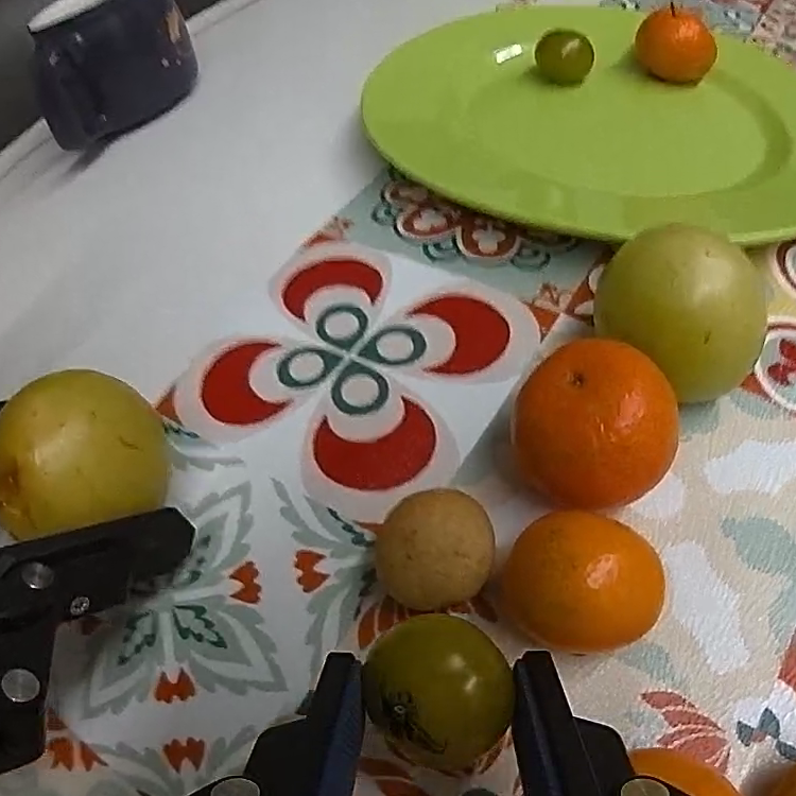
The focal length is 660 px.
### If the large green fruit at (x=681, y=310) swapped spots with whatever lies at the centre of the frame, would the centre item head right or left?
right

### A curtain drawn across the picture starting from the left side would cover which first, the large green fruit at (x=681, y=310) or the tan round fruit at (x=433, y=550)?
the tan round fruit

